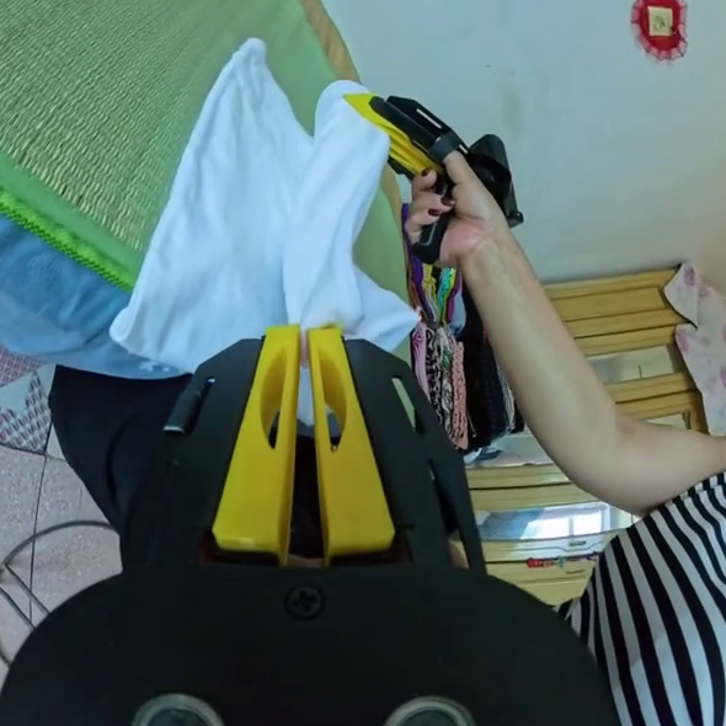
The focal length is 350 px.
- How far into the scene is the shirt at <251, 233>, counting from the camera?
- That's 0.285 m.
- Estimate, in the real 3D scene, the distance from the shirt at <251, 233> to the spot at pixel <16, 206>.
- The distance is about 0.199 m.
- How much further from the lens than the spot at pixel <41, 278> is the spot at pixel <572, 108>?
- Approximately 0.858 m.
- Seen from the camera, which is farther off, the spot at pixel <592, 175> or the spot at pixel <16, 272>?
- The spot at pixel <592, 175> sits farther back.
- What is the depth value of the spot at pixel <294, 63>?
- Roughly 0.483 m from the viewpoint.
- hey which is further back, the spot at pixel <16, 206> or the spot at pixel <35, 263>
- The farther one is the spot at pixel <35, 263>.
